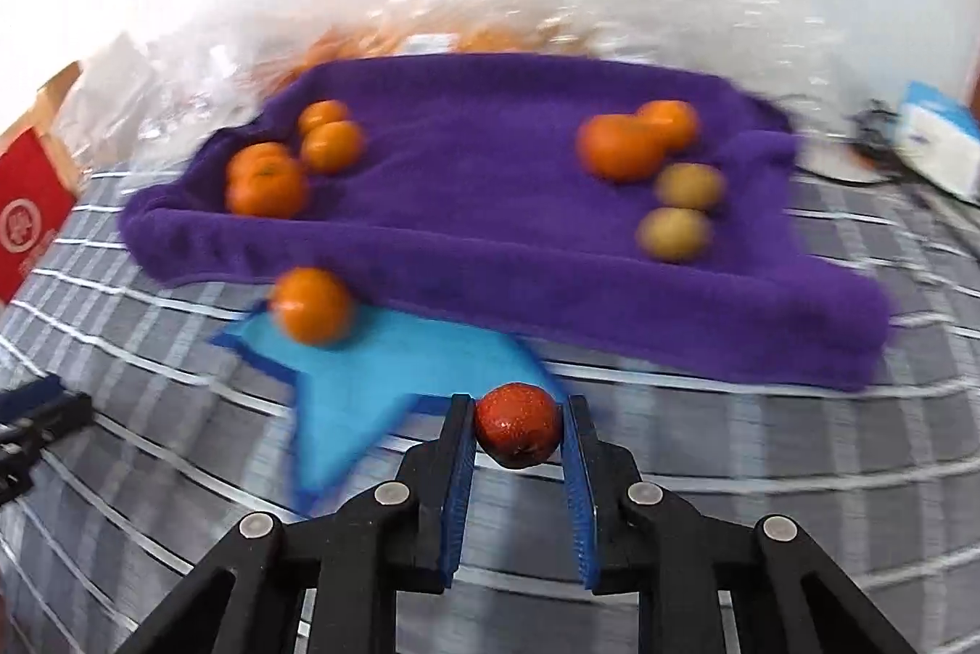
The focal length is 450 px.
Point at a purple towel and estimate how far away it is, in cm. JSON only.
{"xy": [481, 208], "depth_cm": 21.7}
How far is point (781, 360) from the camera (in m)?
0.14
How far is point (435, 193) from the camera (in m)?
0.23
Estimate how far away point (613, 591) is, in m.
0.07
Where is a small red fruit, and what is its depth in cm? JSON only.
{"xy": [517, 433], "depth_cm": 10.8}
